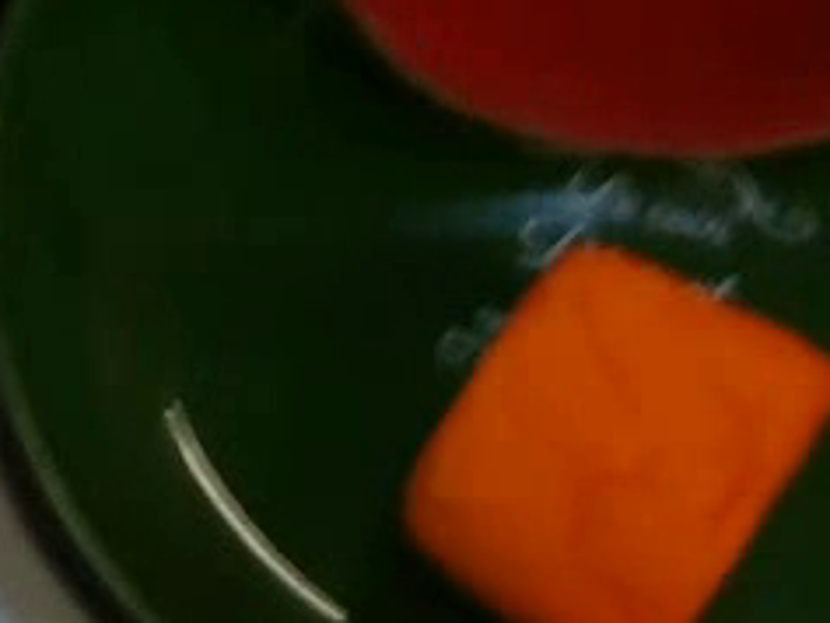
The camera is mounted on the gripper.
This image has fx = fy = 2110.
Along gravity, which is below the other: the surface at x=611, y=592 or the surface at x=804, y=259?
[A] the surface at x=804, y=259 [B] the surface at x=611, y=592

[A]

